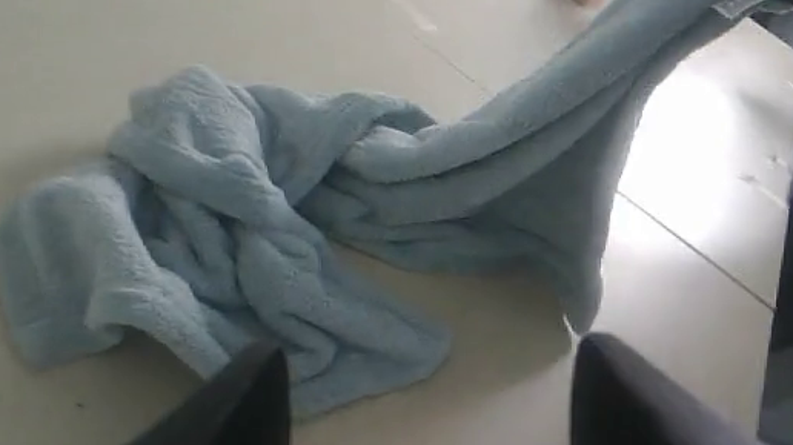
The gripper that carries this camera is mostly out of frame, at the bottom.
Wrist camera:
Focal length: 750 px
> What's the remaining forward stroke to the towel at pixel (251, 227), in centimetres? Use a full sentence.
The approach-axis offset between the TCP and the towel at pixel (251, 227) is 30.6 cm.
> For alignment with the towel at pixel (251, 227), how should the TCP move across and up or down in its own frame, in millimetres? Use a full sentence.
In gripper coordinates, pointing the fingers straight at the towel at pixel (251, 227) calls for a shift of 106 mm to the left and 83 mm down.
